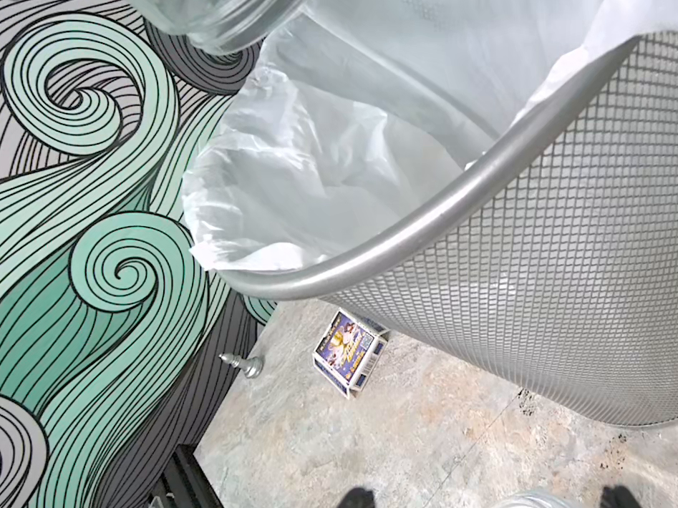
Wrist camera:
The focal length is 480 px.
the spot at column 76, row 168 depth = 74.0 cm
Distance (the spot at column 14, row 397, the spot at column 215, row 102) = 44.0 cm
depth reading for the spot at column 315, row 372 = 65.5 cm
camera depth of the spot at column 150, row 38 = 74.2 cm
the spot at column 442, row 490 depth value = 41.0 cm
